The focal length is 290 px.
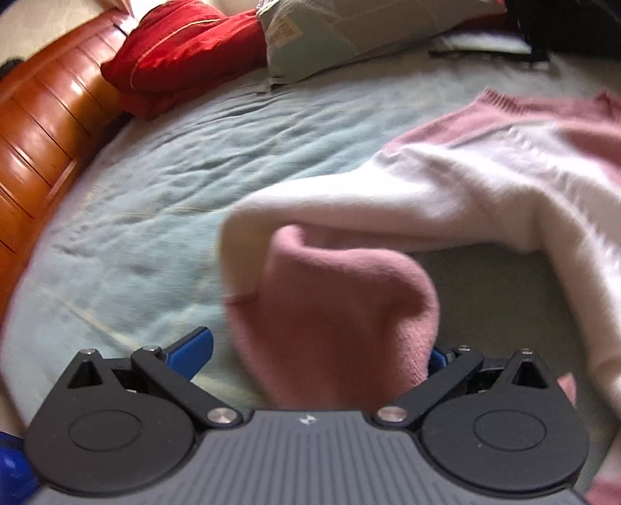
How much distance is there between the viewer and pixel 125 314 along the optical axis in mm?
231

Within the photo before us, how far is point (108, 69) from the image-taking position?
602mm

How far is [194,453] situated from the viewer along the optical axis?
1.86 inches

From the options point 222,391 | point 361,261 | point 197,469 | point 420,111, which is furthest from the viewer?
point 420,111

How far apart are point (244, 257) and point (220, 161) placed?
0.691 feet

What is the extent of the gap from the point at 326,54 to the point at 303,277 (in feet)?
1.396

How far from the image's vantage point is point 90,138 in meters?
0.753

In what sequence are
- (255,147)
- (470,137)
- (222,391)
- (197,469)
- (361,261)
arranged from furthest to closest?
(255,147), (470,137), (222,391), (361,261), (197,469)

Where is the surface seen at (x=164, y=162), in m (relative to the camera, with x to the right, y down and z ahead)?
(-0.230, -0.160, 0.406)

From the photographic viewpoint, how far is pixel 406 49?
36.1 cm

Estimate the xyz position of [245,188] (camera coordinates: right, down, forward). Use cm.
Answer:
(-6.0, -7.2, 27.0)

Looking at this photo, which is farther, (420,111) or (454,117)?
(420,111)

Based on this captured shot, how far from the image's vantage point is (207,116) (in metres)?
0.460

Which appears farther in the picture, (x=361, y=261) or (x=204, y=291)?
(x=204, y=291)

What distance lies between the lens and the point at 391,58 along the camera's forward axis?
1.174ft

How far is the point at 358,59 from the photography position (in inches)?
14.95

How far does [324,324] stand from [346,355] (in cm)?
1.7

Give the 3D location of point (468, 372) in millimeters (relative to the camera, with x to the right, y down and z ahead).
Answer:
(50, 34, 75)

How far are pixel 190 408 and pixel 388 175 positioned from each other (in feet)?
0.538

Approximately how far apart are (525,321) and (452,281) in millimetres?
47

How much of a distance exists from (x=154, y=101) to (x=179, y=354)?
0.822 metres

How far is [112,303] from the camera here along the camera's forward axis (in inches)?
9.76

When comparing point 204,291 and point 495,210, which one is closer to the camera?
point 495,210
